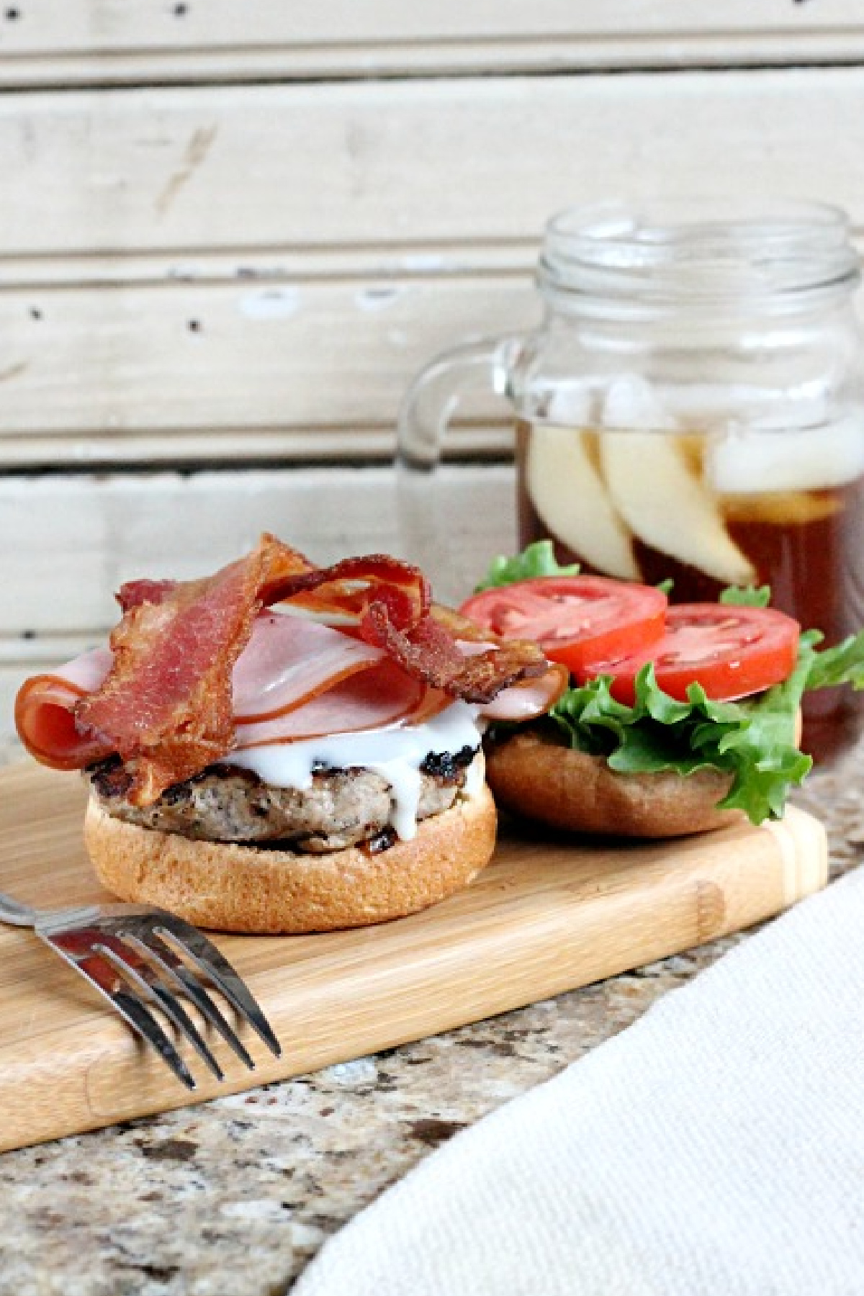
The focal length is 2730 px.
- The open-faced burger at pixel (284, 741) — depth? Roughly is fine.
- about 67cm
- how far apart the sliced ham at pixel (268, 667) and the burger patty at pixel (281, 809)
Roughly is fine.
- about 4cm
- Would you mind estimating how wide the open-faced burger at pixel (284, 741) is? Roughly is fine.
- about 13cm
